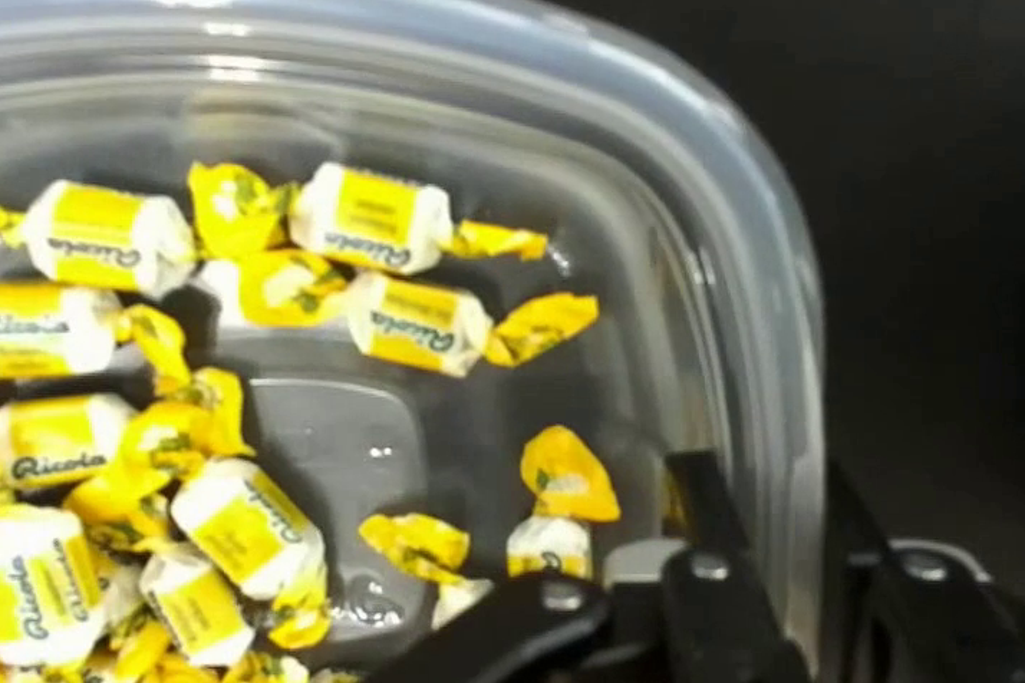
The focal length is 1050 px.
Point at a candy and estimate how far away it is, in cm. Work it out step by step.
Position in the image: (78, 586)
Edge pixels: (4, 511), (74, 662)
Span in the image = √((74 − 4)² + (662 − 511)²) = 166 px
True span ≈ 2.8 cm
Depth = focal length × true span / span in the image = 1050 × 2.8 / 166 = 17.7 cm
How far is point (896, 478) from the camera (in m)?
0.209
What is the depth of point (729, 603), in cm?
12.0
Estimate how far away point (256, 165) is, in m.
0.173
